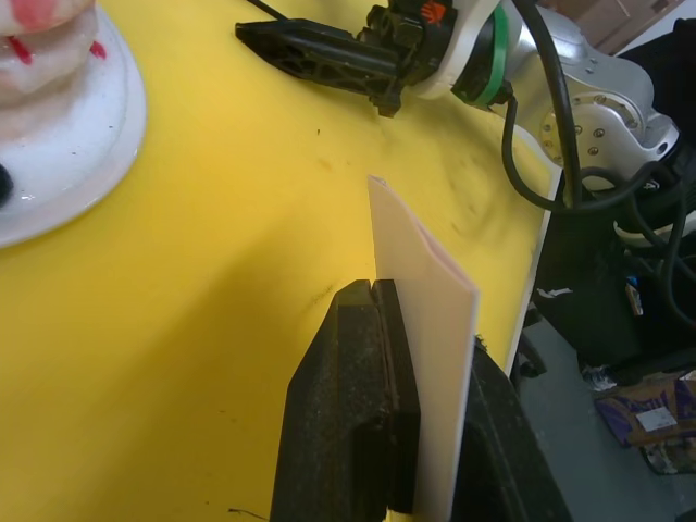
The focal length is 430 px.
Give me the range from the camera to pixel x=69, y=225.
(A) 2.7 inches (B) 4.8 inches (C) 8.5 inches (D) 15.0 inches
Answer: B
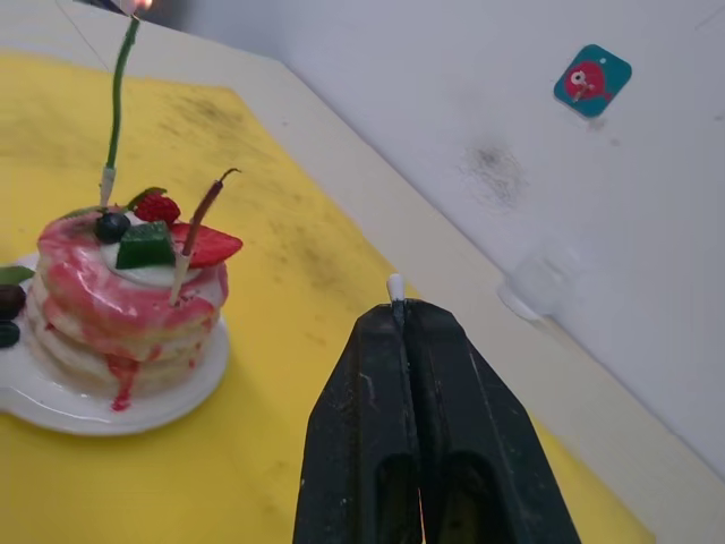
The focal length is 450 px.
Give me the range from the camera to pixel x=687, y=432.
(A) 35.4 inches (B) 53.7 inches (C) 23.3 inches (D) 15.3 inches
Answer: C
